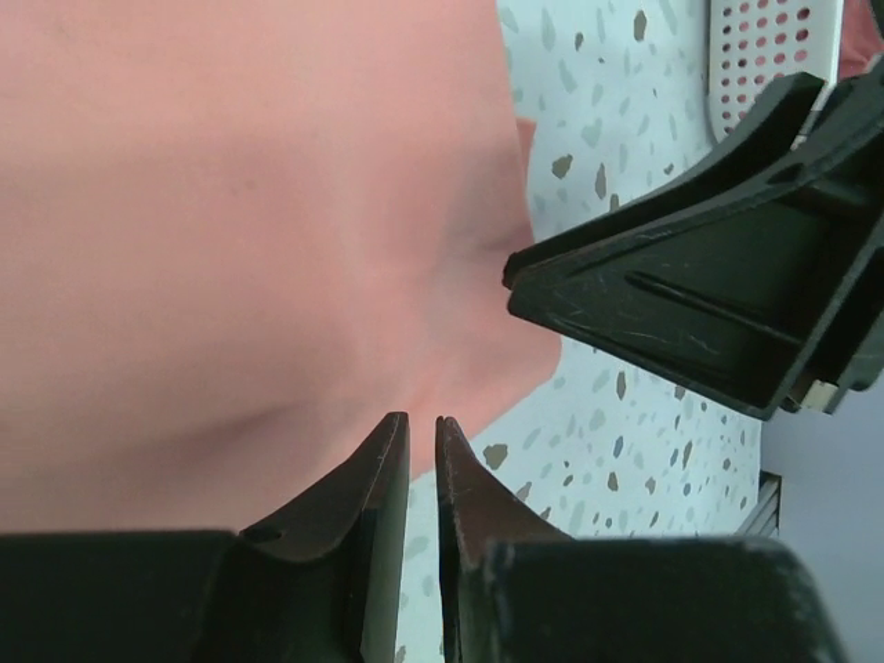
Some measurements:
Question: Looking at this frame, how far are the fingertips from the pink cloth located at <265, 214>? Reply in plain English.
Answer: Approximately 7.5 cm.

